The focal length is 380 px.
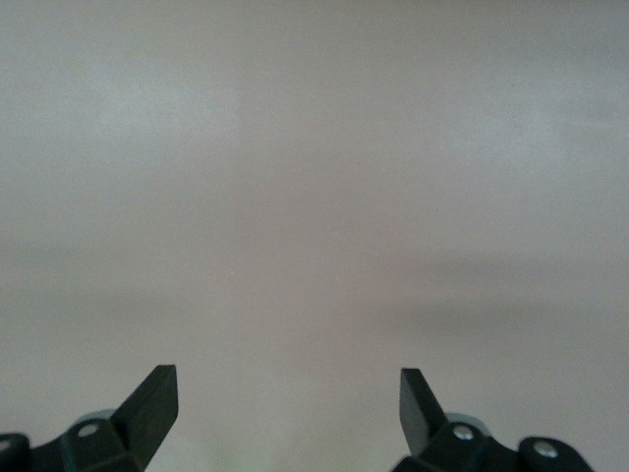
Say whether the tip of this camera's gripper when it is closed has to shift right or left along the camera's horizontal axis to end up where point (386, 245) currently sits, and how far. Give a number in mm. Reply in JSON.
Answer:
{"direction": "right", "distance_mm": 113}

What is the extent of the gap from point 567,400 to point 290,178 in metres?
0.56

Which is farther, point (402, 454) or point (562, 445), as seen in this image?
point (402, 454)

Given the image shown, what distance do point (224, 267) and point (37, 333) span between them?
317 millimetres

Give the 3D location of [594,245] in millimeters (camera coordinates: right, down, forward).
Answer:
(410, 12, 557)

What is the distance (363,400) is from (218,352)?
0.24 m

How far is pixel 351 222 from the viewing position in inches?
21.82

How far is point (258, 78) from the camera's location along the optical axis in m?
0.52

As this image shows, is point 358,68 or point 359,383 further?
point 359,383

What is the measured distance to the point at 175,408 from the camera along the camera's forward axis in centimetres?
15.3

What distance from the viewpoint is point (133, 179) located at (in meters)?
0.54

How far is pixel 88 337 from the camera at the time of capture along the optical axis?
1.934ft

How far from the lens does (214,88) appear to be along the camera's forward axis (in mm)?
519

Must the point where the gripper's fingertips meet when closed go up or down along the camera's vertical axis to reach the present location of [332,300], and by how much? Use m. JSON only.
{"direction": "down", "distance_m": 0.035}

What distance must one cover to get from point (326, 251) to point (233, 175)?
0.17 metres

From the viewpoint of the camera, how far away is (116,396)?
609mm

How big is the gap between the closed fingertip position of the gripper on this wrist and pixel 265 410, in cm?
50.6

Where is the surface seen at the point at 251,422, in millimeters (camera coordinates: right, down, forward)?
(-108, 302, 618)

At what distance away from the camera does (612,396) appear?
0.60m

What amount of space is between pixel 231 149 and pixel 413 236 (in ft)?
0.95

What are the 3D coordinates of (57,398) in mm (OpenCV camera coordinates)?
(-420, 261, 610)

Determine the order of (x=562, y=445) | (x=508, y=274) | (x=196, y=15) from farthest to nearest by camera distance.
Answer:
(x=508, y=274) → (x=196, y=15) → (x=562, y=445)

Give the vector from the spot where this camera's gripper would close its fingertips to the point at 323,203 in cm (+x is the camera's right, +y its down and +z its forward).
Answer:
(2.1, -10.9, 38.5)

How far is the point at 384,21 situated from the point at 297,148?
0.20 metres

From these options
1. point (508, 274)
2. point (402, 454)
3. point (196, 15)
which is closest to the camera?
point (196, 15)

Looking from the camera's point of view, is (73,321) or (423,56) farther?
(73,321)

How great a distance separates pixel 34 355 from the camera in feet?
1.95
